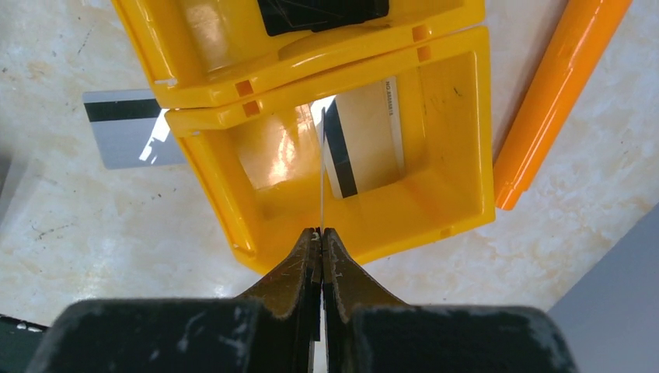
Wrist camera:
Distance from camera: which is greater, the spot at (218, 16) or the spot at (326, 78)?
Looks like the spot at (218, 16).

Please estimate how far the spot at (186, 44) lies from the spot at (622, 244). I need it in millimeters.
They're about 460 millimeters apart.

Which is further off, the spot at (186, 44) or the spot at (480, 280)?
That's the spot at (480, 280).

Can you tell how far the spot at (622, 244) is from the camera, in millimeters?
Close to 361 millimeters.

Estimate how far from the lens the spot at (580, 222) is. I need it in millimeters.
The camera is 337 millimeters from the spot at (580, 222).

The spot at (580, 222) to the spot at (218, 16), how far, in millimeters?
I'd say 377 millimeters.

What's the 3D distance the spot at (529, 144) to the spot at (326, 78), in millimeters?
Around 182 millimeters.

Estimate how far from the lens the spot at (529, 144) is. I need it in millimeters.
I'd estimate 255 millimeters.

